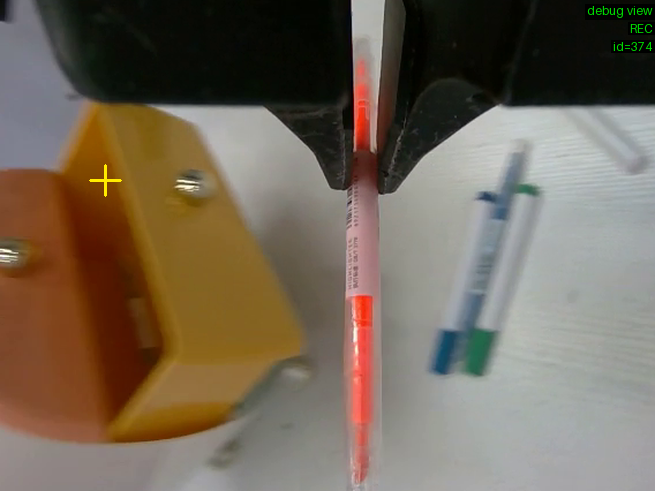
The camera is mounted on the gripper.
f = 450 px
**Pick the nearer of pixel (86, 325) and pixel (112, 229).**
Between pixel (86, 325) and pixel (112, 229), the lens is nearest to pixel (86, 325).

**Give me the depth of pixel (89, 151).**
Measured from the camera, pixel (89, 151) is 34.2cm away.

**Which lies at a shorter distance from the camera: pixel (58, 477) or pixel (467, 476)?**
Between pixel (58, 477) and pixel (467, 476), the lens is nearest to pixel (58, 477).

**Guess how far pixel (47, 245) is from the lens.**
Pixel (47, 245) has a depth from the camera of 28.6cm.

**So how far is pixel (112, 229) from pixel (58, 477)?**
The real-world distance between pixel (112, 229) and pixel (58, 477) is approximately 20.2cm.

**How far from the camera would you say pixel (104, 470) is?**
In this image, the depth of pixel (104, 470) is roughly 25.0cm.

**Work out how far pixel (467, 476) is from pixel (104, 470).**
The actual distance between pixel (467, 476) and pixel (104, 470) is close to 21.2cm.

